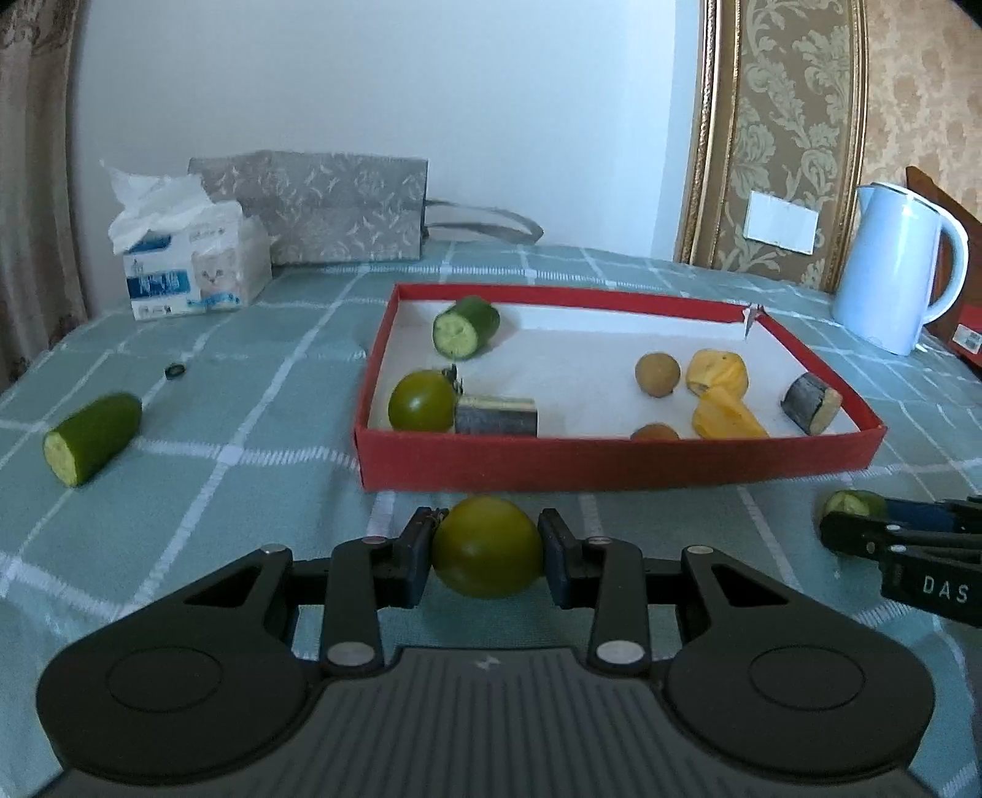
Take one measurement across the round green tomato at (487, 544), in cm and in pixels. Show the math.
True span ≈ 3.2 cm
Opposite edges: (487, 496), (487, 599)
Span in pixels = 599 − 496 = 103 px
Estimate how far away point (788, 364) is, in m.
0.318
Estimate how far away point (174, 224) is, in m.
0.323
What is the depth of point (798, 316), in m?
0.499
